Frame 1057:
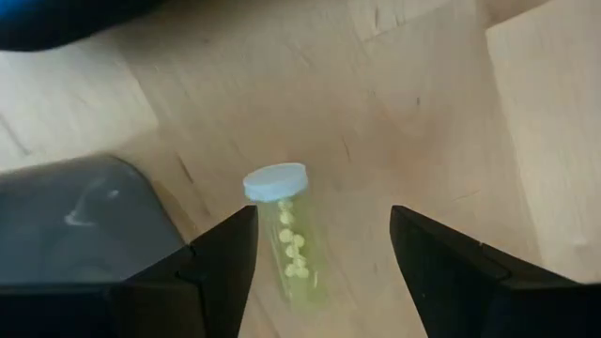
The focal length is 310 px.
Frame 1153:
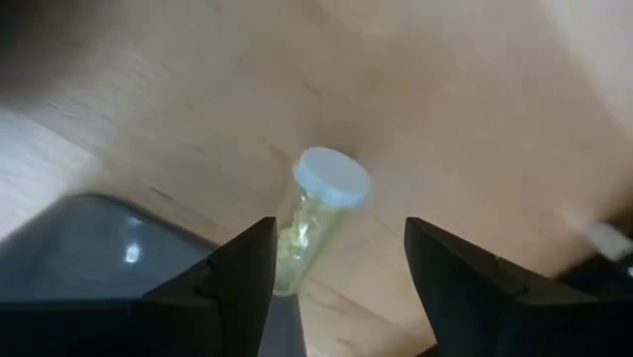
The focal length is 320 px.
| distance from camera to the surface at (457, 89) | 11.5 centimeters |
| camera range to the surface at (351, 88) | 11.4 centimeters |
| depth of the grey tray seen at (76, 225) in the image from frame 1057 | 14.6 centimeters |
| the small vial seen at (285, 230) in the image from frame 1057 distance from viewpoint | 14.9 centimeters |
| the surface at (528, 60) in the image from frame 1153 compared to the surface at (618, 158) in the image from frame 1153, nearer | the surface at (528, 60) in the image from frame 1153 |
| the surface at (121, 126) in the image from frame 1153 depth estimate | 11.7 centimeters |
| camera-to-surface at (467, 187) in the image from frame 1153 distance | 13.8 centimeters |
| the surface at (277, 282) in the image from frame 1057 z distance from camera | 15.9 centimeters |
